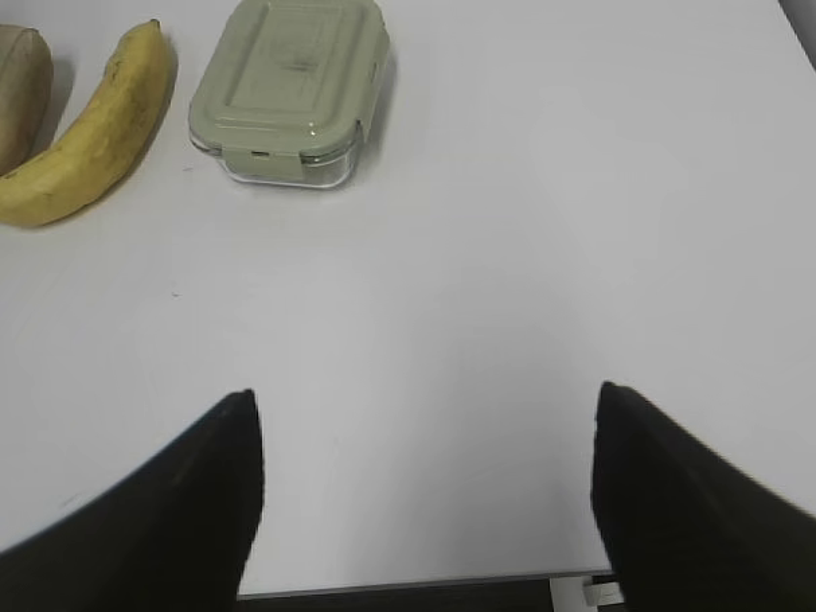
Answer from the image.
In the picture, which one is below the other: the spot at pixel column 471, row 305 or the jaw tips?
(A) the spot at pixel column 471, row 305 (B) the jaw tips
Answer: B
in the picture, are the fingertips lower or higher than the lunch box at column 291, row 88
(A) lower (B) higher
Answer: A
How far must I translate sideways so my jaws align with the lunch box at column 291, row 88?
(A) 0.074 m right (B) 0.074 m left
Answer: B
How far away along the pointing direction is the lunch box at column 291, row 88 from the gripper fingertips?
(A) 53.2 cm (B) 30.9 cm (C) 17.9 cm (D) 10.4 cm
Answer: B
